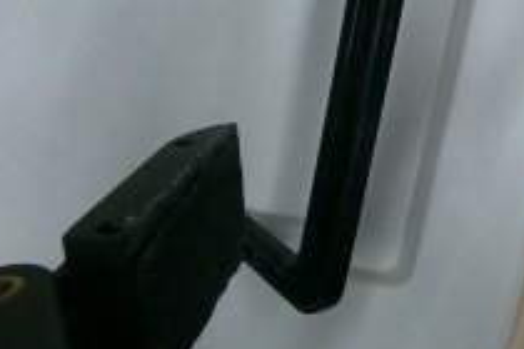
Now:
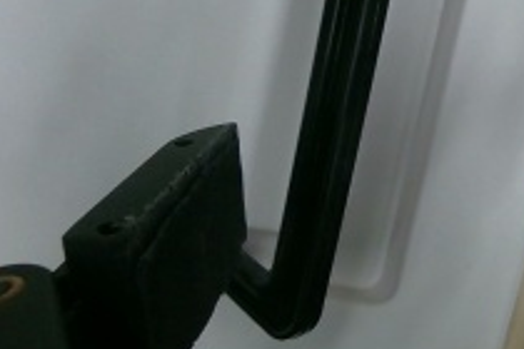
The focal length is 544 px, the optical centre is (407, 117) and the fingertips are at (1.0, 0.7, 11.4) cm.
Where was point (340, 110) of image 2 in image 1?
[359, 108]
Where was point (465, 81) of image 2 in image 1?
[473, 79]
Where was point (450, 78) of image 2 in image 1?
[460, 77]
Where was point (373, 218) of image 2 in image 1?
[389, 206]
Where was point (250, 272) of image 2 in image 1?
[280, 255]
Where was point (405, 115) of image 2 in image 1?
[419, 111]
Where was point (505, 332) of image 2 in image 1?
[513, 313]
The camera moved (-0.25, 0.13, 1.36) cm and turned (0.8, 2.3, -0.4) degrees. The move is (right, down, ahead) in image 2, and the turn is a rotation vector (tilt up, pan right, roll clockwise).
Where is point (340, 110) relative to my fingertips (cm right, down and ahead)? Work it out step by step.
Match in image 1: (359, 108)
Lens distortion: small
Corrected for the turn = (359, 108) rotated by (-0.8, -2.3, 0.4) degrees = (337, 115)
Shift in y = 115 − 110 = 5 px, too small to triangulate
Depth by eye ≈ 11.0 cm
Right of the camera = (x − centre x) × depth / focal length = (340 − 407) × 11.0 / 544 = -1.4 cm
Down from the camera = (y − centre y) × depth / focal length = (110 − 117) × 11.0 / 544 = -0.1 cm
Offset = (right, down, depth) − fingertips = (-1.4, -0.1, 11.0) − (1.0, 0.7, 11.4) = (-2.4, -0.8, -0.4) cm
If I closed now, would that point be between the fingertips? maybe
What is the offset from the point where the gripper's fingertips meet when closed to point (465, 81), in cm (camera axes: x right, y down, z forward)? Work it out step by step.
Match in image 1: (473, 79)
Lens distortion: small
Corrected for the turn = (473, 79) rotated by (-0.8, -2.3, 0.4) degrees = (451, 87)
Shift in x = 451 − 465 = -14 px
Pixels from centre = 451 − 407 = 44 px
Depth = (focal length × move right − pixels from centre × move ahead) / shift = (544 × (-0.25) − 44 × 1.36) / (-14) = (-136 − 59.84) / (-14) = -195.84 / (-14) = 14.0 cm
Right of the camera = (x − centre x) × depth / focal length = (465 − 407) × 14.0 / 544 = 1.5 cm
Down from the camera = (y − centre y) × depth / focal length = (81 − 117) × 14.0 / 544 = -0.9 cm
Offset = (right, down, depth) − fingertips = (1.5, -0.9, 14.0) − (1.0, 0.7, 11.4) = (0.5, -1.6, 2.6) cm
If I closed now, would that point be between the fingertips? no
